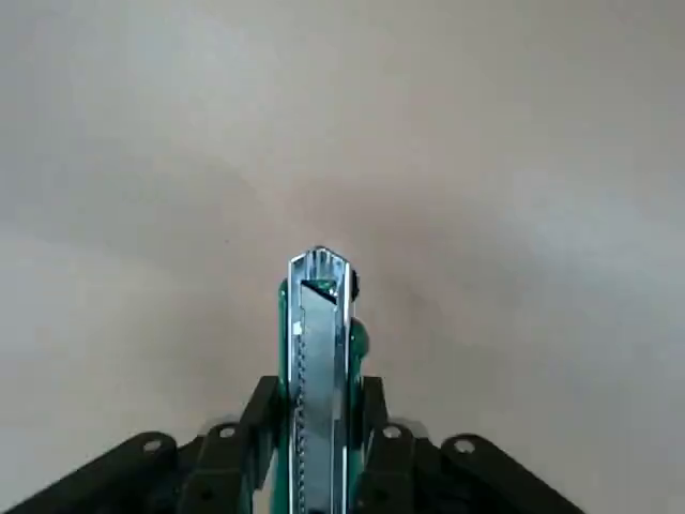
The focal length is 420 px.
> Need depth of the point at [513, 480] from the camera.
8.9 cm.
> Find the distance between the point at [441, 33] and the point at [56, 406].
36.2 cm.
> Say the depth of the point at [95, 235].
26.8 cm.
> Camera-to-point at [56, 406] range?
30.2 cm.
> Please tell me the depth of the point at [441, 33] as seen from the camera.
23.6 cm.
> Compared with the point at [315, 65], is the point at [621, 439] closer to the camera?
No.
